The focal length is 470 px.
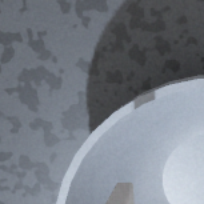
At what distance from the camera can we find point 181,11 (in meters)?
0.205

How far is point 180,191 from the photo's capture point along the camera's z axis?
22.4 centimetres

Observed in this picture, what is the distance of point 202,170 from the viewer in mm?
219

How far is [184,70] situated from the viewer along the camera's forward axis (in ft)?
0.694
